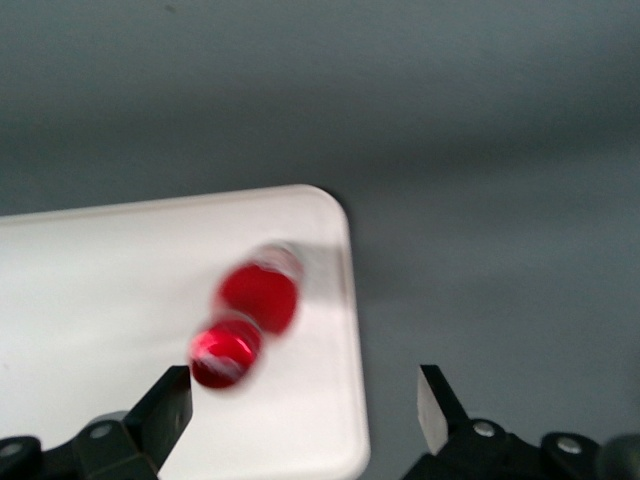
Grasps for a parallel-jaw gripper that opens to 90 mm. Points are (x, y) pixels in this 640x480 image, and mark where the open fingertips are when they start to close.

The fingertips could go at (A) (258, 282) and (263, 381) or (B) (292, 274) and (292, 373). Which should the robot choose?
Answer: A

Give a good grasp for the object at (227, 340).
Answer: [[190, 309], [284, 356]]

